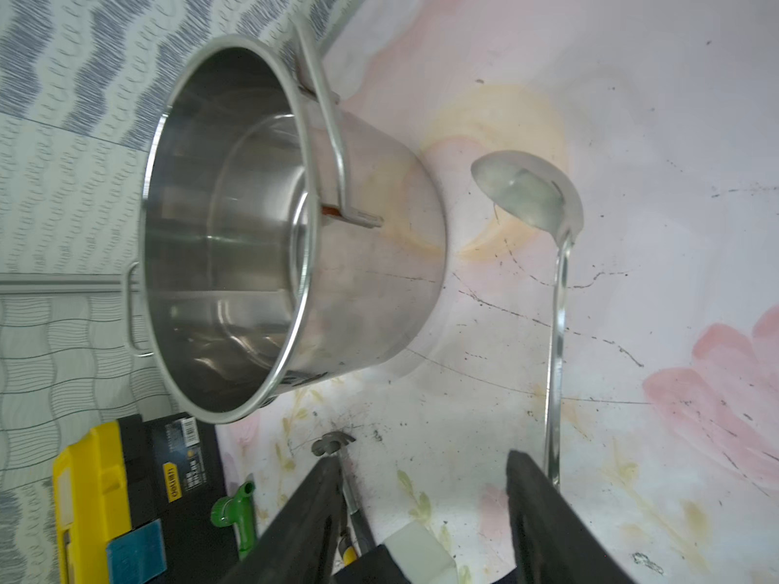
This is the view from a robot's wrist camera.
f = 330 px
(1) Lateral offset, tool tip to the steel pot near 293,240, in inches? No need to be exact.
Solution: left 7
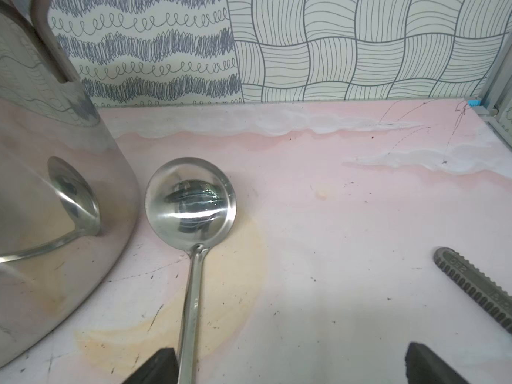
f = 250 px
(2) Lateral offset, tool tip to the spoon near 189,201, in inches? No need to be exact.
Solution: left 3
